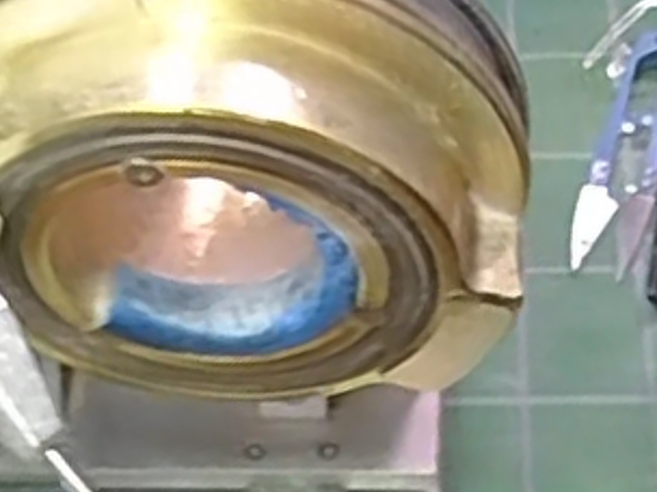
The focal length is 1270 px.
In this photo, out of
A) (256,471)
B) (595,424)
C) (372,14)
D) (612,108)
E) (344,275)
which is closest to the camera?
(372,14)

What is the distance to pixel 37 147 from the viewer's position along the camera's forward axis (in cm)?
21.6

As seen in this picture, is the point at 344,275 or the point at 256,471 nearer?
the point at 344,275

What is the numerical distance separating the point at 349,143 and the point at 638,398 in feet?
0.653

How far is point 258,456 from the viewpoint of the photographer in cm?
33.9

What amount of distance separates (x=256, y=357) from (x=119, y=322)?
0.030 metres

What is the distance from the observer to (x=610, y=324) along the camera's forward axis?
0.395 m

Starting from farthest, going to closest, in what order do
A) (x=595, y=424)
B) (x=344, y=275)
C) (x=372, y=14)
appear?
(x=595, y=424) → (x=344, y=275) → (x=372, y=14)

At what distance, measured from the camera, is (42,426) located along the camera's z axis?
0.210 meters

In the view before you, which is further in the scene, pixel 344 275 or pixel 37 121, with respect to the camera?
pixel 344 275

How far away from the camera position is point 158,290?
10.44 inches

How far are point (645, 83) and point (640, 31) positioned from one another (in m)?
0.024

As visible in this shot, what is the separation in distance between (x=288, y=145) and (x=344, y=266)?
0.038 metres

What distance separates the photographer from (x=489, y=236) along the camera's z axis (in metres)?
0.252

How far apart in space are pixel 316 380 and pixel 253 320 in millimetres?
22

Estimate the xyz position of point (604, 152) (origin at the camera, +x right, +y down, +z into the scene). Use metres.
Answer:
(0.096, -0.033, 0.434)

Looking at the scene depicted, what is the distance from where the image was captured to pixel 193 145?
0.213 m

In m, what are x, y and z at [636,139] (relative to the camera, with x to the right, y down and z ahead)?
(0.107, -0.037, 0.435)

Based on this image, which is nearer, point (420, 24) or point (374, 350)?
point (420, 24)

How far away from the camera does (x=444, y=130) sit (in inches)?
9.21

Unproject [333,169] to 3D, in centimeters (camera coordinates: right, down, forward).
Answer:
(0.1, -1.3, 21.5)

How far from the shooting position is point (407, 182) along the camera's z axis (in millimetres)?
219
